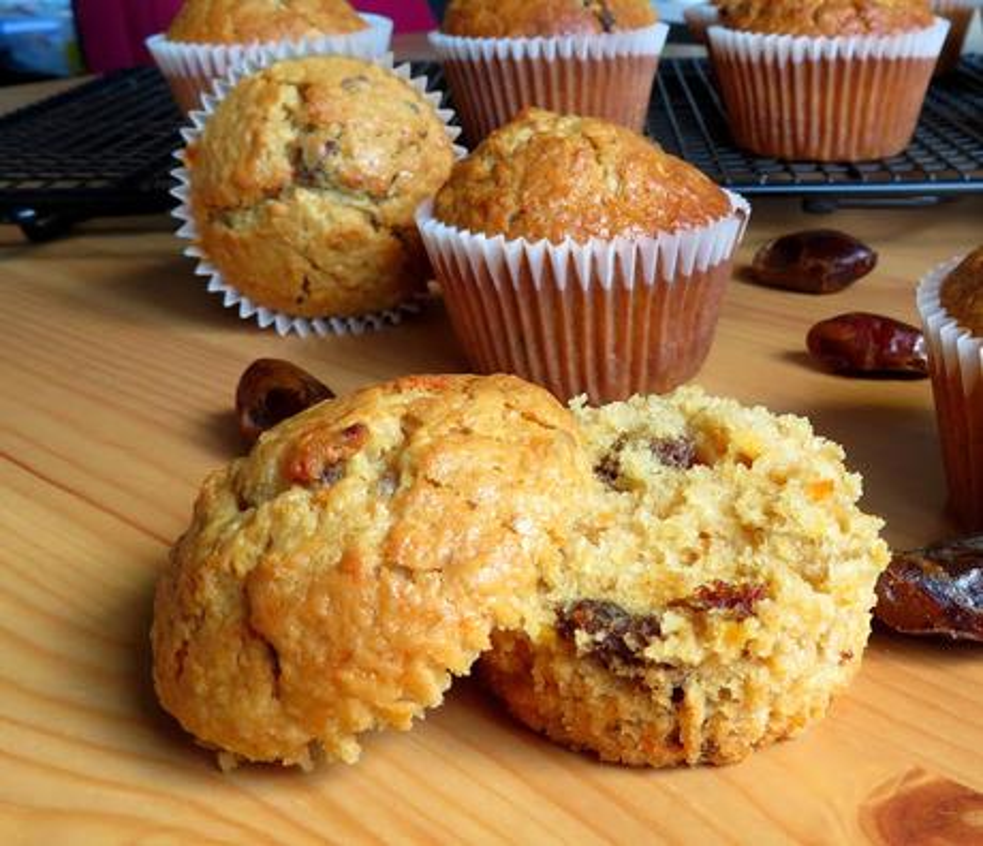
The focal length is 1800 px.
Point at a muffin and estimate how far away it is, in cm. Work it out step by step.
Pixel: (362, 565)
Endpoints: (174, 714), (554, 402)
Apparent span = sqrt((554 - 174)**2 + (714 - 402)**2) = 492 px
True span ~ 7.4 cm
Distance from the camera = focal length * true span / apparent span = 1800 * 7.4 / 492 = 27.1 cm
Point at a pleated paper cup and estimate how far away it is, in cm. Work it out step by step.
Pixel: (588, 302)
Endpoints: (447, 302), (716, 306)
Apparent span = sqrt((716 - 447)**2 + (306 - 302)**2) = 269 px
True span ~ 5.6 cm
Distance from the camera = focal length * true span / apparent span = 1800 * 5.6 / 269 = 37.5 cm
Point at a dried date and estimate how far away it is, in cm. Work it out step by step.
Pixel: (813, 261)
Endpoints: (751, 268), (877, 257)
Apparent span = sqrt((877 - 751)**2 + (268 - 257)**2) = 126 px
True span ~ 3.0 cm
Distance from the camera = focal length * true span / apparent span = 1800 * 3.0 / 126 = 42.9 cm
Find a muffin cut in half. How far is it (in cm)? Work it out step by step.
Pixel: (695, 586)
Endpoints: (575, 748), (810, 432)
Apparent span = sqrt((810 - 575)**2 + (748 - 432)**2) = 394 px
True span ~ 6.0 cm
Distance from the camera = focal length * true span / apparent span = 1800 * 6.0 / 394 = 27.4 cm
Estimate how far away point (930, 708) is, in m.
0.283
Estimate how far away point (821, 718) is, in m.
0.279
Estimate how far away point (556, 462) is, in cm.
28.2
